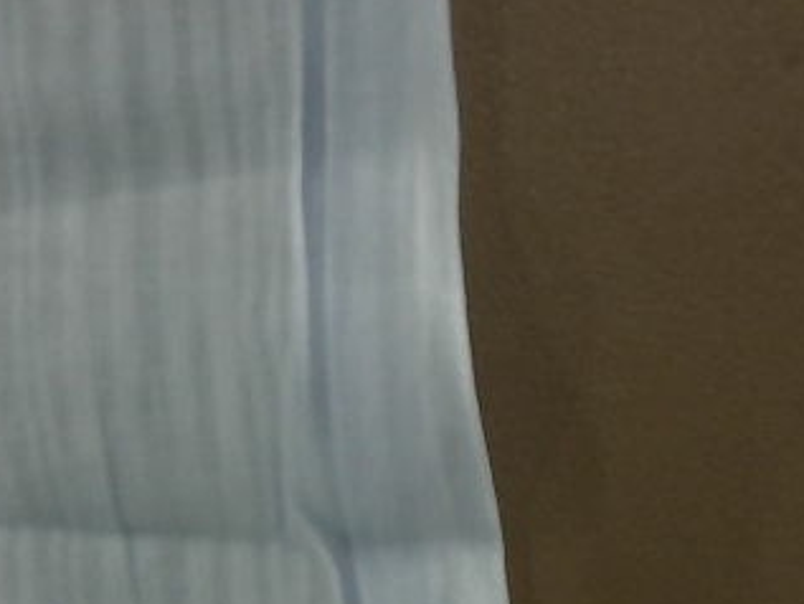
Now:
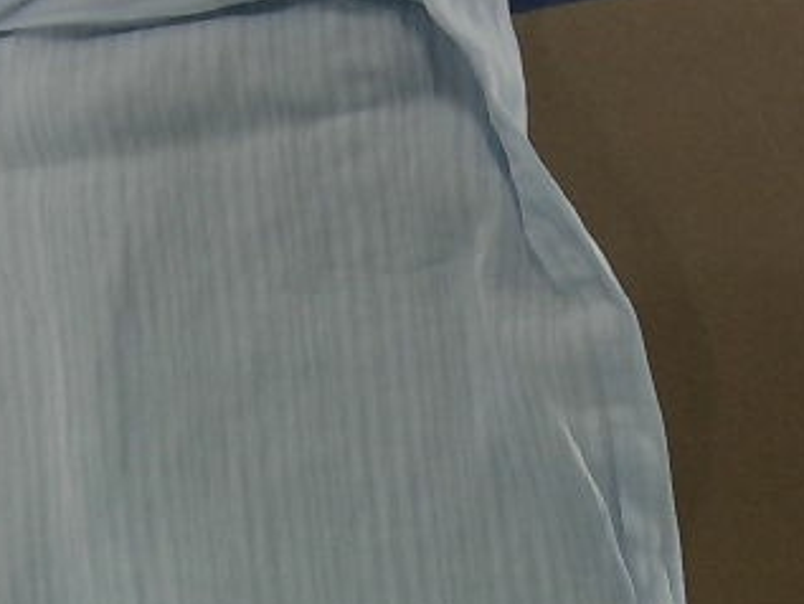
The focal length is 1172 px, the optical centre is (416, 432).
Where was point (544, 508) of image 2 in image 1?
out of view
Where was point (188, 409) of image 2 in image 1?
out of view
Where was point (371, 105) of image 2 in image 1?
out of view
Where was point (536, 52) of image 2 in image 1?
out of view
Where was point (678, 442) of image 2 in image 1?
out of view
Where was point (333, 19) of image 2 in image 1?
out of view
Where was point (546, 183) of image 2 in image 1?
out of view
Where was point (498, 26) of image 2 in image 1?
out of view
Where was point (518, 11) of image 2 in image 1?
out of view
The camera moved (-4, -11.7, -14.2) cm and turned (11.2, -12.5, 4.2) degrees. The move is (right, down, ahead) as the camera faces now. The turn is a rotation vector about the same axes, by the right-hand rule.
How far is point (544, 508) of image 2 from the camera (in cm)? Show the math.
Same point in image 1: out of view, so can't triangulate
Estimated depth ≈ 29.1 cm
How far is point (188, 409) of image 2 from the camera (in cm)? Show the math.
Same point in image 1: out of view, so can't triangulate
Estimated depth ≈ 31.3 cm
